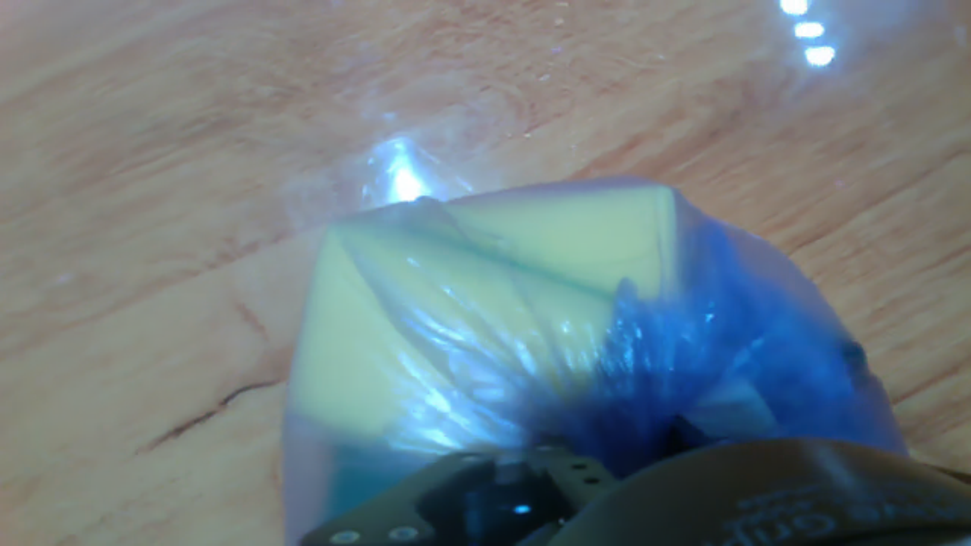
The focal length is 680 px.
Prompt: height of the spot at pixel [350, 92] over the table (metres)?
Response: 0.000 m.

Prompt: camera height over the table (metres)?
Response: 0.297 m.

